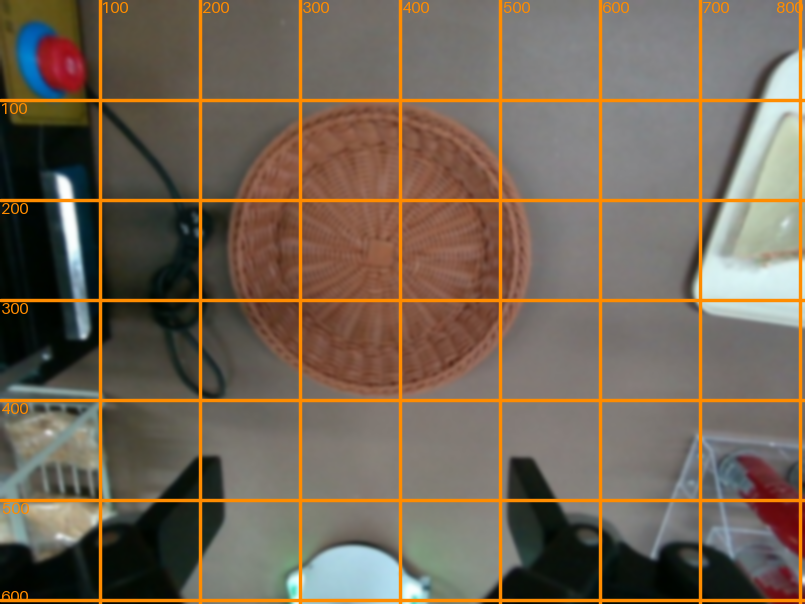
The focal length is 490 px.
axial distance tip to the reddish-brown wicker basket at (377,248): 358 millimetres
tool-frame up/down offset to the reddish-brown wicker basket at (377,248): 56 millimetres up
